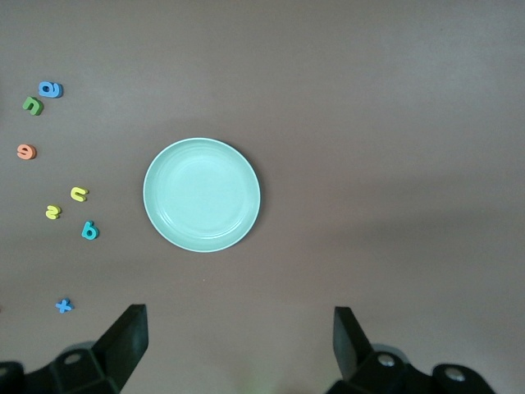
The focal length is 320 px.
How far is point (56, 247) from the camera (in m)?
0.590
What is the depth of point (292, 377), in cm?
64.5
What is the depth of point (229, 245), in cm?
55.7
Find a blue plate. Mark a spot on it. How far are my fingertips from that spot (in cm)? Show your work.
Where the fingertips would meet: pixel (243, 313), depth ≈ 16.4 cm
Blue plate: pixel (201, 185), depth ≈ 55.4 cm
Ahead = object depth - fingertip depth = 55.4 - 16.4 = 39.0 cm
Right of the fingertips ≈ -9.9 cm
Down from the fingertips ≈ -8.3 cm
Straight-line distance = √(ahead² + right² + down²) = √(39.0² + (-9.9)² + (-8.3)²) = 41.1 cm
